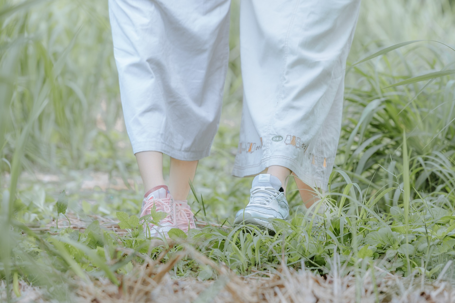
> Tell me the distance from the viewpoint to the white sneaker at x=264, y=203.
Judging by eye, the white sneaker at x=264, y=203 is 1.53 metres from the camera.
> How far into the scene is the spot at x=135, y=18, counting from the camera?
The spot at x=135, y=18 appears at a camera distance of 1.64 metres.
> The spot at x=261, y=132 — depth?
The depth at the spot at x=261, y=132 is 1.62 metres.
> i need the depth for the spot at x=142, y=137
From where the picture was taken, the spot at x=142, y=137 is about 1.63 metres away.
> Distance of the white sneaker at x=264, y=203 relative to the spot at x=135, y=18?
The distance separating the spot at x=135, y=18 and the white sneaker at x=264, y=203 is roughly 0.57 metres.
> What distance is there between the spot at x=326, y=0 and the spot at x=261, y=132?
The spot at x=261, y=132 lies at a distance from the spot at x=326, y=0 of about 0.37 metres.
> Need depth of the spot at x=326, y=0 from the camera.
Seen from the camera, the spot at x=326, y=0 lies at a depth of 1.60 metres.
